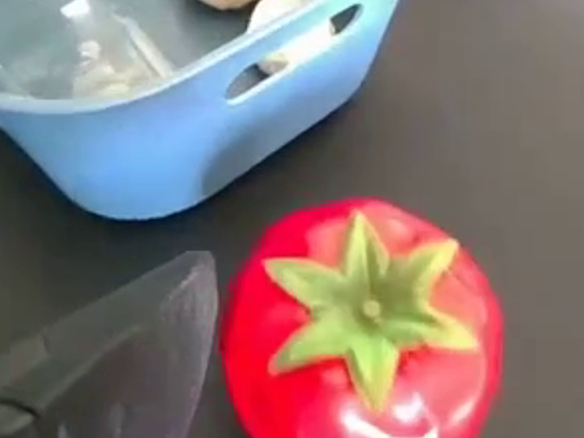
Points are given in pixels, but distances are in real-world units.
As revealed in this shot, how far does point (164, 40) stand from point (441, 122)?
113mm

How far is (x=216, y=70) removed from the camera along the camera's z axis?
151mm

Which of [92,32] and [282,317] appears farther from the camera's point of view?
[92,32]

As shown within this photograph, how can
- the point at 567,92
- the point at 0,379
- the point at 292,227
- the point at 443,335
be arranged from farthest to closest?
the point at 567,92 → the point at 292,227 → the point at 443,335 → the point at 0,379

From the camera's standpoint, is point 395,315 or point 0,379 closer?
point 0,379

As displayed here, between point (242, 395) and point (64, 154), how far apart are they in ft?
0.241

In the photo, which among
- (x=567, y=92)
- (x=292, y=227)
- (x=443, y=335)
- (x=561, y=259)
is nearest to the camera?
(x=443, y=335)

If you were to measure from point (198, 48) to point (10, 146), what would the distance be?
76mm

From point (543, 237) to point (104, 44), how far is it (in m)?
0.180

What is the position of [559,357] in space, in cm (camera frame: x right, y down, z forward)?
(8.2, 4.3, 19.5)

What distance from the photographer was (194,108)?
0.161 metres

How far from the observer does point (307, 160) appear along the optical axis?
233 mm

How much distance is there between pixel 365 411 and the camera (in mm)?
141

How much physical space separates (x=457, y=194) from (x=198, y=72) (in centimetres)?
11.4

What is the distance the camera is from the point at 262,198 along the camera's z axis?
0.225m

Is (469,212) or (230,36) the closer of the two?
(469,212)

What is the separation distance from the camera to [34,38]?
258 millimetres

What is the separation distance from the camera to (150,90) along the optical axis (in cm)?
14.4

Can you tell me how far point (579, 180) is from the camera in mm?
226

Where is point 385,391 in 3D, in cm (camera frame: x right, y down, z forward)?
(2.0, 3.6, 13.8)

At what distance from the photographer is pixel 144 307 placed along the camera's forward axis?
8.8 cm

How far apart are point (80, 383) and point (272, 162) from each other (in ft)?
0.550

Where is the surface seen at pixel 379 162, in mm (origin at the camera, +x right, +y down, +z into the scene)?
(32, -21, 232)
